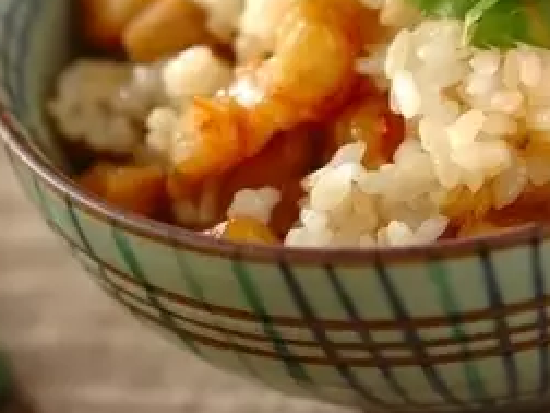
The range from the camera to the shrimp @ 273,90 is 32.2 cm.
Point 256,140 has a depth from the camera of 32.5 cm.
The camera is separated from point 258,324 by 30.8 cm.
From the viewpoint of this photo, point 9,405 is 36.9 cm away.
